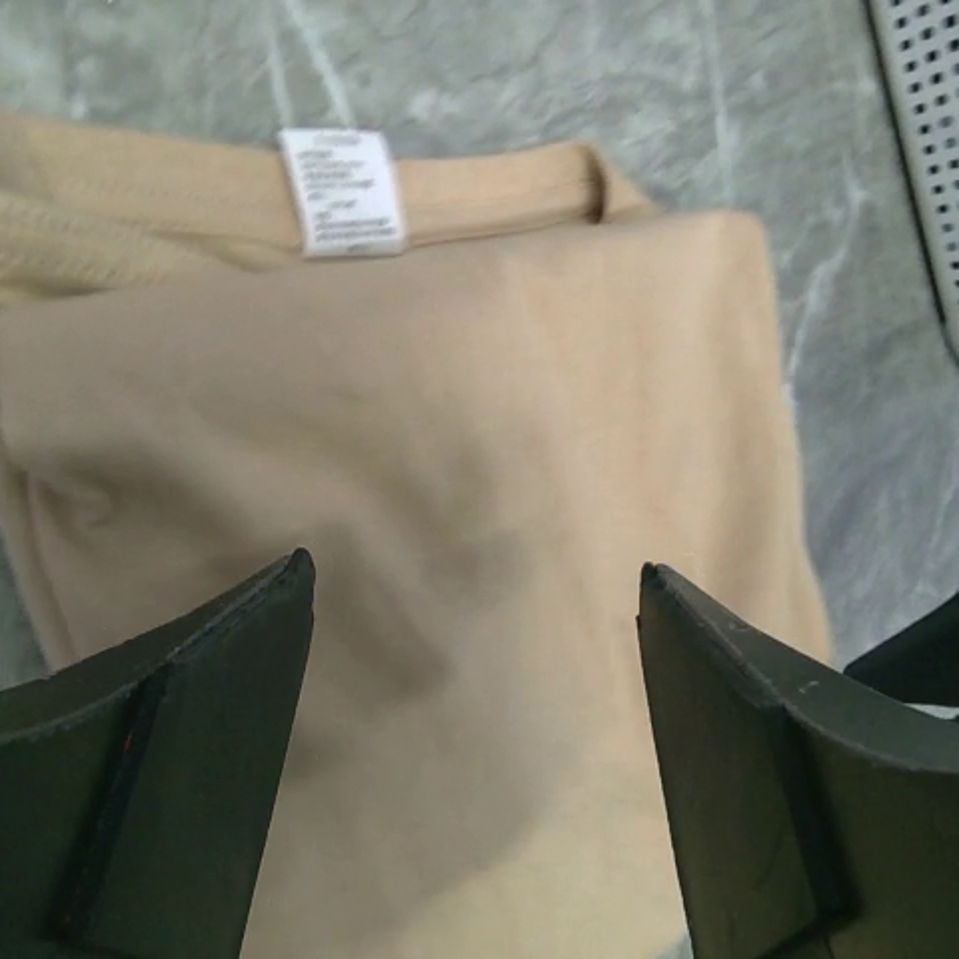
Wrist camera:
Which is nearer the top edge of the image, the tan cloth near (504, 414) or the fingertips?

The tan cloth near (504, 414).

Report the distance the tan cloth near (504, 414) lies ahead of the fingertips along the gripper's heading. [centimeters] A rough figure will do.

~6 cm.

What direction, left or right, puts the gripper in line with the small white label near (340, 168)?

Left.

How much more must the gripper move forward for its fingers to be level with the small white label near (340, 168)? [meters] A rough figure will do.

~0.11 m.

